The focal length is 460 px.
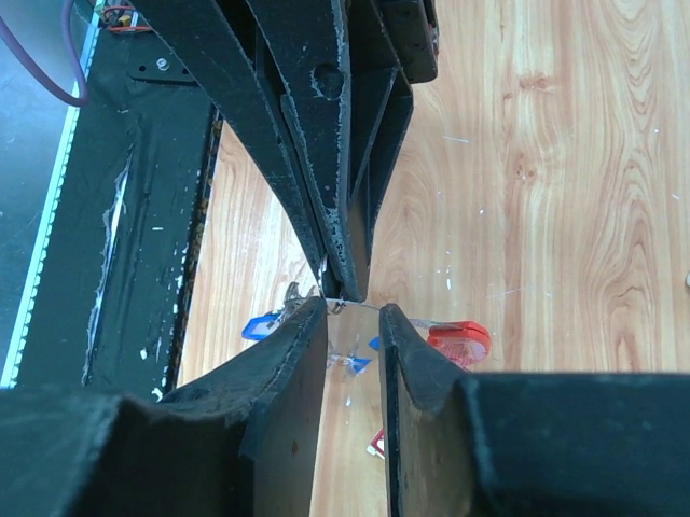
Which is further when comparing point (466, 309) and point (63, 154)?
point (63, 154)

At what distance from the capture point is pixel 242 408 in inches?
2.53

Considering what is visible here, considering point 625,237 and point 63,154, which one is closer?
point 625,237

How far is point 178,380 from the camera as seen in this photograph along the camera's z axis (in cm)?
37.6

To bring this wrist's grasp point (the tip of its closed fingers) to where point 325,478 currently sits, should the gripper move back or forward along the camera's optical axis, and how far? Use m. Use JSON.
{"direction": "forward", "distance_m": 0.205}

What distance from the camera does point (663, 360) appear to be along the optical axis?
1.186ft

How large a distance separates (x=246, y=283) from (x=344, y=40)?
1.001 feet

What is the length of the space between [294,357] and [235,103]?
0.070m

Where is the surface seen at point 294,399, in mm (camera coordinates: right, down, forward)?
(-9, 26, 88)

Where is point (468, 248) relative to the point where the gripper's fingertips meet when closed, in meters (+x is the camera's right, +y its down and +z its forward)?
(0.103, -0.026, 0.240)

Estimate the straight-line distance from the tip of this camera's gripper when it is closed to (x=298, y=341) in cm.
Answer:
4.5

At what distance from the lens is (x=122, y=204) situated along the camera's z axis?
407 millimetres

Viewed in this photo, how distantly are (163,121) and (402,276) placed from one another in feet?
0.842

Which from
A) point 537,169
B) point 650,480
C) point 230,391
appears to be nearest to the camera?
point 650,480

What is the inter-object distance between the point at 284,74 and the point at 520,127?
35.5 cm

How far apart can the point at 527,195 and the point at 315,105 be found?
32.6cm

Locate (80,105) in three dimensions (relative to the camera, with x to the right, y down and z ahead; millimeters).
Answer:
(-230, -134, 413)

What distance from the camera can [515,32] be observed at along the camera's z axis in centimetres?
43.5

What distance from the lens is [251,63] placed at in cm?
11.4

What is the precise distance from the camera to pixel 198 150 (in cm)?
41.9

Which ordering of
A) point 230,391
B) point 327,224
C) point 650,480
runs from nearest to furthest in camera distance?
point 650,480
point 230,391
point 327,224

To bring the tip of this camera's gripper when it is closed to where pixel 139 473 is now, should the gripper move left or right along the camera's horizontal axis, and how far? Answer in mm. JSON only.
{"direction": "left", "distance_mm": 19}

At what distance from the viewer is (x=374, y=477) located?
35.3 cm

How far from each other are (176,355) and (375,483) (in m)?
0.187

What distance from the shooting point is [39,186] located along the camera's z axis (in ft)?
1.361

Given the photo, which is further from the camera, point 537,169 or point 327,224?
point 537,169

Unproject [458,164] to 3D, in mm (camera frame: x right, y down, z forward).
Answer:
(102, -84, 407)
